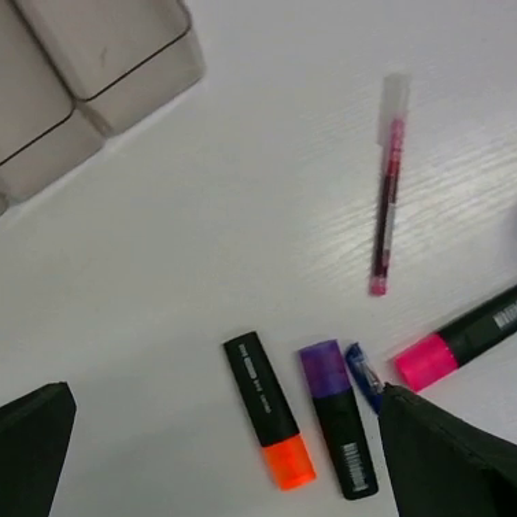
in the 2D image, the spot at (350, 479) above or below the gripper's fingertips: below
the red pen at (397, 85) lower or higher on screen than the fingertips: higher
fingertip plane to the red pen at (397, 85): 10in
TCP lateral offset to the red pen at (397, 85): 4in right
